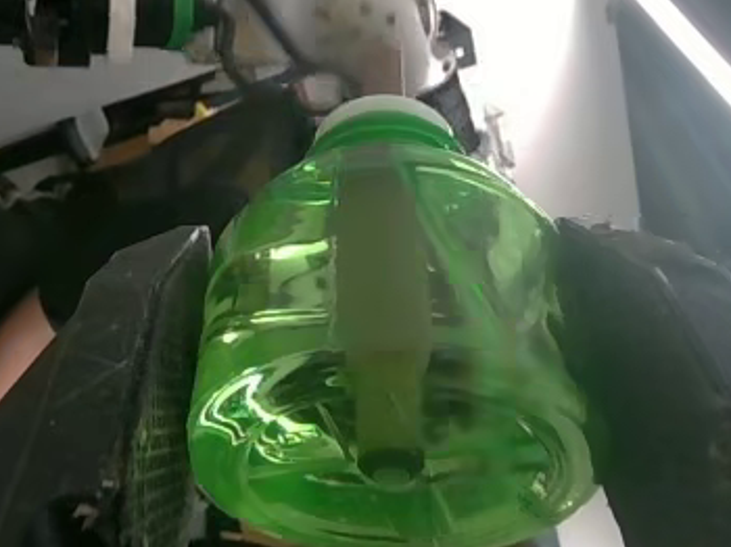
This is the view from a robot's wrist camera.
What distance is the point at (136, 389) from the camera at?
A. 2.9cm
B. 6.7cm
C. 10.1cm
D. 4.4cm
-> B.
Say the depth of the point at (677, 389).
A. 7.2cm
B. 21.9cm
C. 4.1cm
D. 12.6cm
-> A.
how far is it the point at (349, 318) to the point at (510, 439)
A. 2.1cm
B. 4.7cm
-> A.
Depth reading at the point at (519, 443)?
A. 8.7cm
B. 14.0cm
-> A.
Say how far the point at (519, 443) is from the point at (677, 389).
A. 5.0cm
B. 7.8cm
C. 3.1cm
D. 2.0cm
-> D.
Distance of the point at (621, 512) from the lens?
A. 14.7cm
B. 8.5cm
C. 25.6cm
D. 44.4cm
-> B.
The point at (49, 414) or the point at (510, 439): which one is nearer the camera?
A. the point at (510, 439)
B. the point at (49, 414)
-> B.
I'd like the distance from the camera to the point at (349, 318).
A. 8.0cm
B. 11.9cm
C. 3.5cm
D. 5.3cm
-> A.
